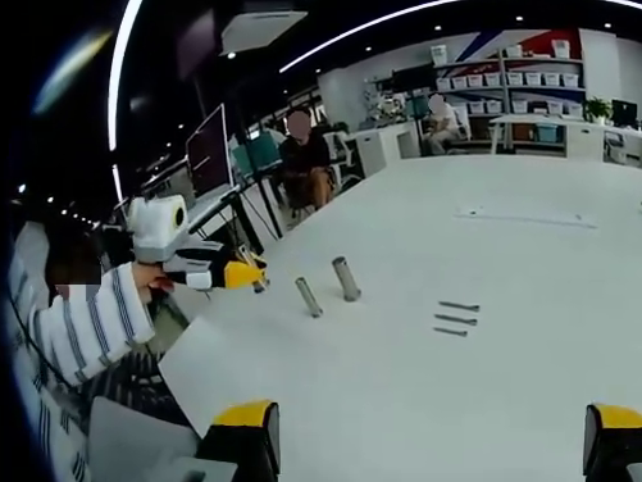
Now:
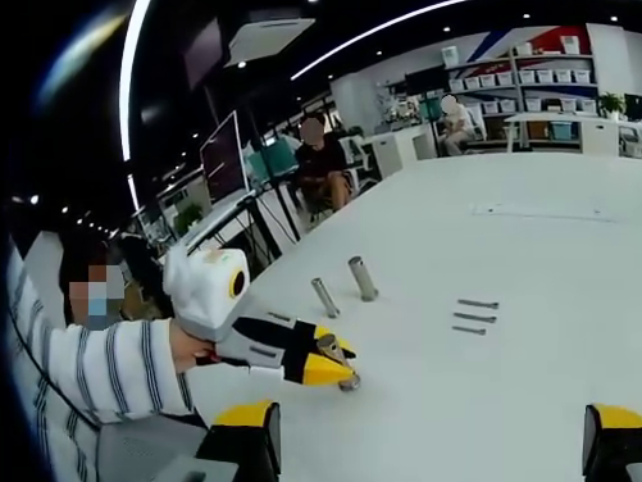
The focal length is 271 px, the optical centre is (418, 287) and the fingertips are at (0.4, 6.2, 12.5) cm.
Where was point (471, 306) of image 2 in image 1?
[452, 308]
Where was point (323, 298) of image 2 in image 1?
[306, 297]
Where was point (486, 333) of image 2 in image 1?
[467, 336]
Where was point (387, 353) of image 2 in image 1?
[371, 353]
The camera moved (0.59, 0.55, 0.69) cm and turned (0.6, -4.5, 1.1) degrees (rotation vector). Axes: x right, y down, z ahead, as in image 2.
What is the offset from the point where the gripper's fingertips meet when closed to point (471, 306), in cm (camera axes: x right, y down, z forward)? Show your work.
Same point in image 1: (452, 308)
Lens distortion: small
With the camera's turn undone = (452, 308) rotated by (-0.6, 4.5, -1.1) degrees = (474, 310)
Disparity in y = 310 − 306 = 4 px, too small to triangulate
Depth ≈ 32.3 cm
Right of the camera = (x − centre x) × depth / focal length = (471 − 418) × 32.3 / 271 = 6.3 cm
Down from the camera = (y − centre y) × depth / focal length = (306 − 287) × 32.3 / 271 = 2.3 cm
From the fingertips = (right, down, depth) − fingertips = (6.3, 2.3, 32.3) − (0.4, 6.2, 12.5) = (5.9, -3.9, 19.8) cm
Between the fingers? no
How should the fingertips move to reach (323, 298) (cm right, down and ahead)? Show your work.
Same point in image 1: (306, 297)
Lens distortion: small
With the camera's turn undone = (306, 297) rotated by (-0.6, 4.5, -1.1) degrees = (330, 301)
Disparity in x = 330 − 323 = 7 px, too small to triangulate
Depth ≈ 35.0 cm
Right of the camera ≈ -12.8 cm
Down from the camera ≈ 1.4 cm
From the fingertips = (right, down, depth) − fingertips = (-12.8, 1.4, 35.0) − (0.4, 6.2, 12.5) = (-13.2, -4.8, 22.5) cm
Between the fingers? no
